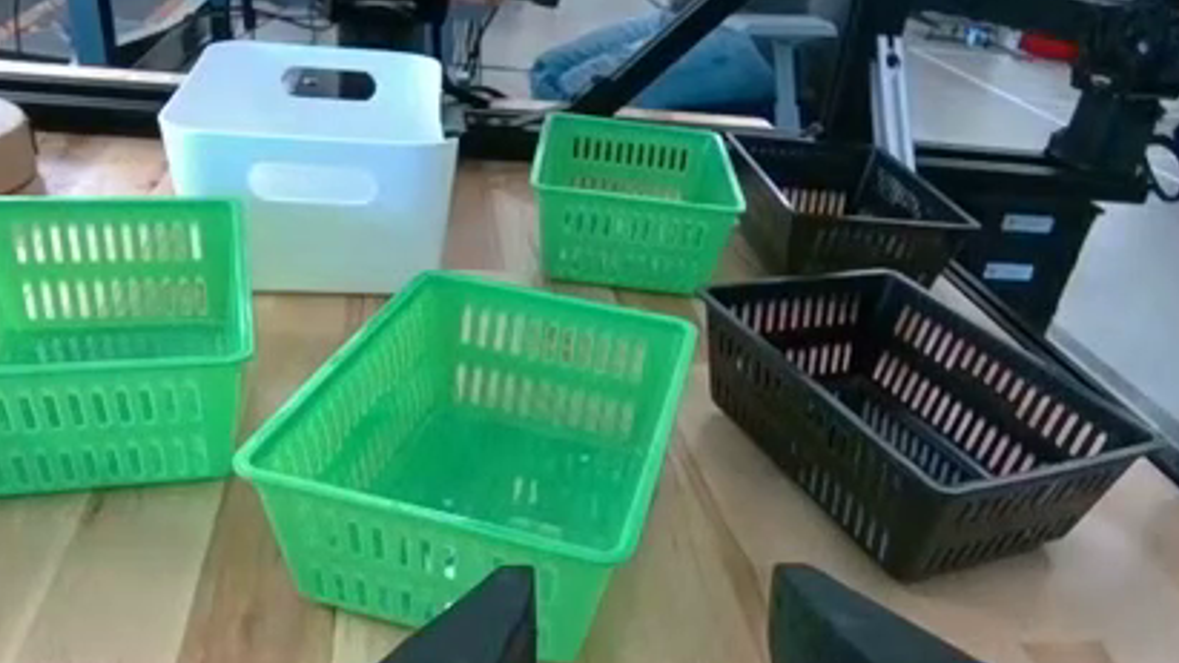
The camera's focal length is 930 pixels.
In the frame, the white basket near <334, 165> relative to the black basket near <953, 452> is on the left.
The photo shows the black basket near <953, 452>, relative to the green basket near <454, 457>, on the right.
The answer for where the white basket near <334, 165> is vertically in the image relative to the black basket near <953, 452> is up.
